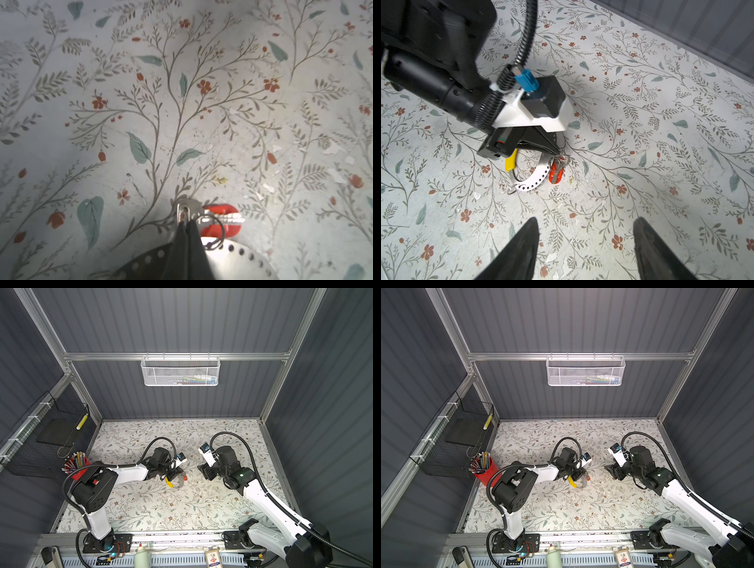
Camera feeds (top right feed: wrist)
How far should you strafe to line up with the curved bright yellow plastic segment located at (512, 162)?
Left: 13.4cm.

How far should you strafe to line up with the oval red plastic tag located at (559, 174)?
Left: 4.7cm.

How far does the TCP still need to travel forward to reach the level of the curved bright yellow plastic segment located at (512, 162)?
17.5cm.

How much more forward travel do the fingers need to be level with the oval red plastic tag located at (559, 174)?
16.6cm.

